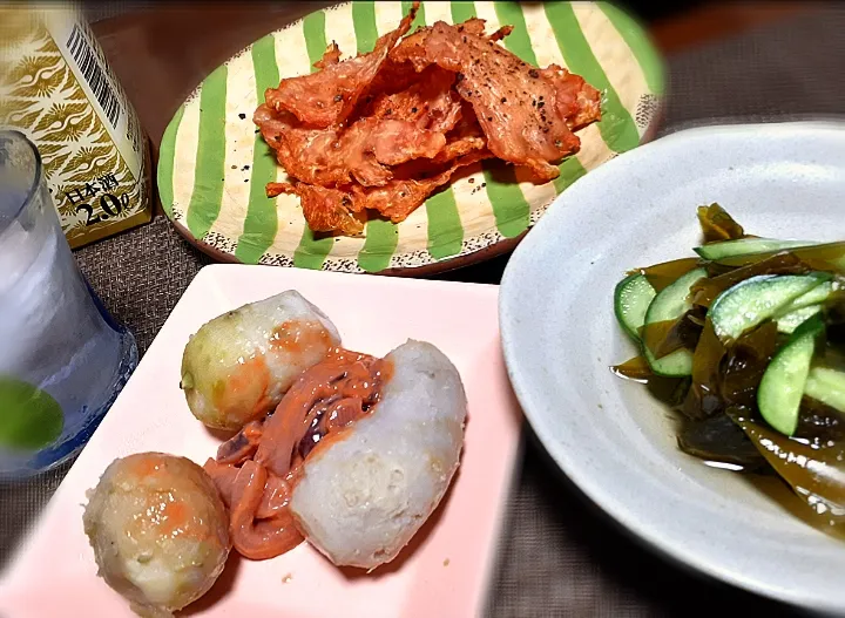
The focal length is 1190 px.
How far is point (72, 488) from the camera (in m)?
0.348
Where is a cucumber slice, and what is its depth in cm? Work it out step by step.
Location: (758, 300)
Edge pixels: (712, 321), (827, 272)
Size in the image = √((827 - 712)² + (321 - 272)²) = 125 px
Actual size ≈ 3.3 cm
Depth = focal length × actual size / size in the image = 1190 × 3.3 / 125 = 31.4 cm
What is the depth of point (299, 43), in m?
0.526
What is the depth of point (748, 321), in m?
0.314
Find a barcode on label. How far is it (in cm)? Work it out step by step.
Location: (94, 74)
Edge pixels: (73, 27), (116, 127)
Size in the image = √((116 - 73)² + (127 - 27)²) = 109 px
Actual size ≈ 3.8 cm
Depth = focal length × actual size / size in the image = 1190 × 3.8 / 109 = 41.5 cm
